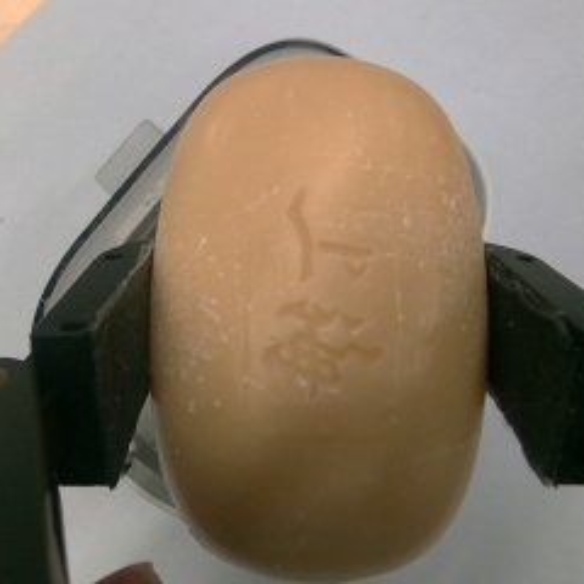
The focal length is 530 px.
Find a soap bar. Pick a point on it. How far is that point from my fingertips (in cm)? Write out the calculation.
Where the fingertips would meet: at (303, 269), depth ≈ 10.8 cm
Soap bar: at (319, 302), depth ≈ 7.9 cm
Ahead = object depth - fingertip depth = 7.9 - 10.8 = -2.9 cm
Right of the fingertips ≈ 0.1 cm
Down from the fingertips ≈ 0.6 cm
Distance = √(ahead² + right² + down²) = √((-2.9)² + 0.1² + 0.6²) = 3.0 cm
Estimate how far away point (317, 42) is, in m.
0.20
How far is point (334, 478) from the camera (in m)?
0.08
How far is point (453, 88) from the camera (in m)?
0.20
